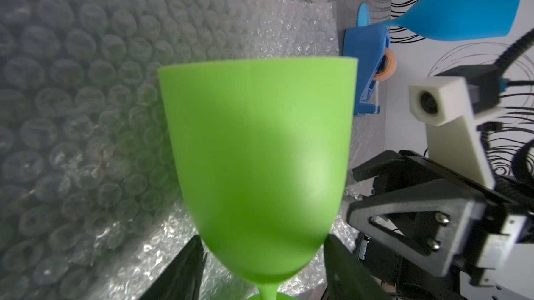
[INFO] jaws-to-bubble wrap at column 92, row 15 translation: left by 66 mm; up by 89 mm; forward by 25 mm
